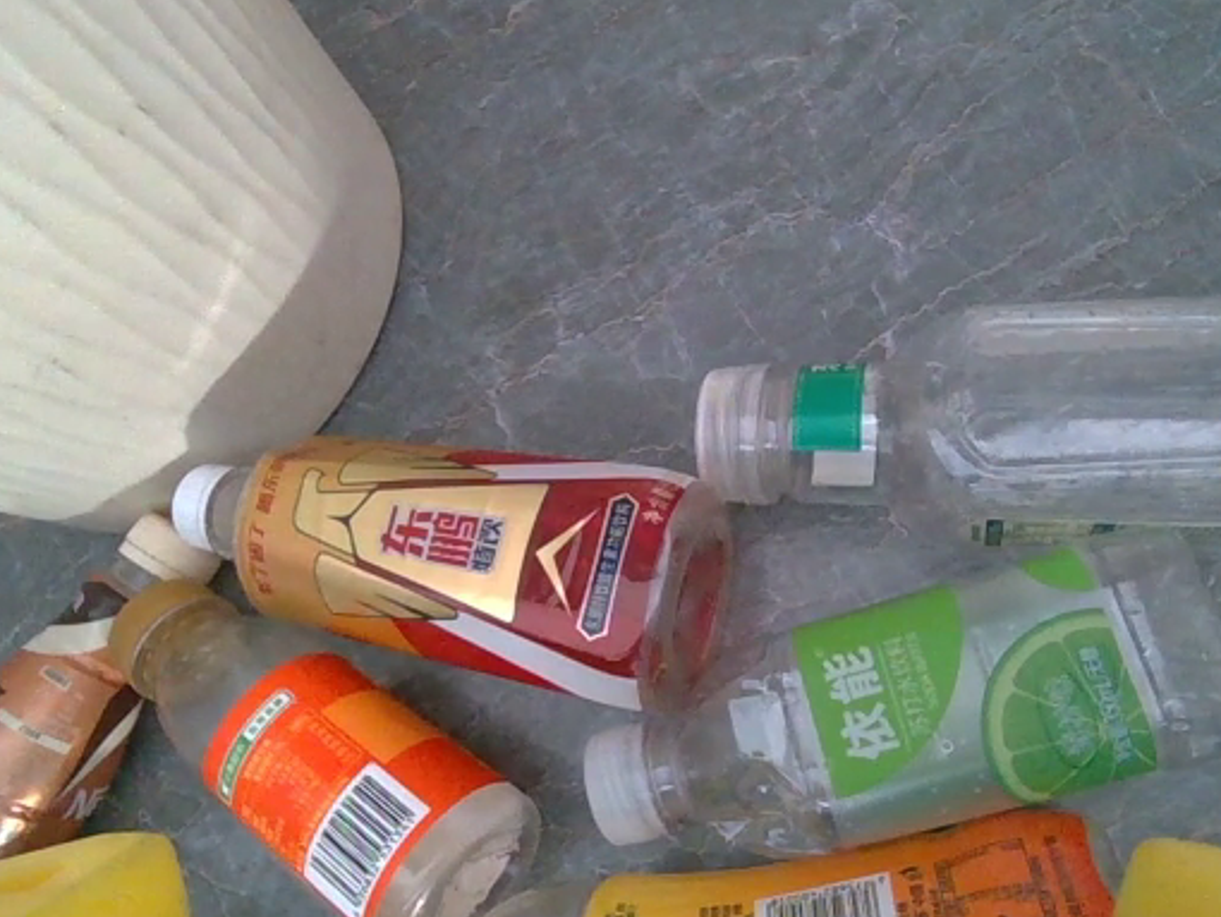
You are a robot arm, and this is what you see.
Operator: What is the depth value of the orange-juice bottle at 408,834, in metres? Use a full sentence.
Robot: Measured from the camera, the orange-juice bottle at 408,834 is 0.241 metres away.
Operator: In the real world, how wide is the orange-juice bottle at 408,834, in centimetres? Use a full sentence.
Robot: Measured across, the orange-juice bottle at 408,834 comes to 5.1 centimetres.
